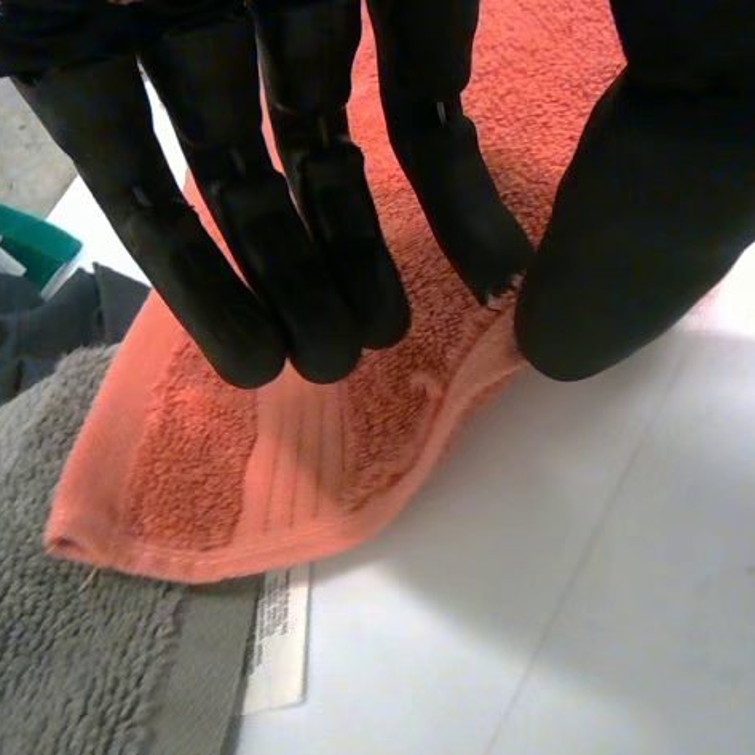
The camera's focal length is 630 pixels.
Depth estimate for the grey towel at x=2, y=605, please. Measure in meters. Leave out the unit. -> 0.132
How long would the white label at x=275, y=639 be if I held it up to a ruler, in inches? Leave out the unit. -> 1.2
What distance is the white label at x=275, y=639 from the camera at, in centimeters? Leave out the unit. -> 14.2
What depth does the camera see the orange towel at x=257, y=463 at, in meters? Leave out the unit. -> 0.154
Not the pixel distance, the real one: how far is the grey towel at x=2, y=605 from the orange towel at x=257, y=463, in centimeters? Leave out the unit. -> 6.1
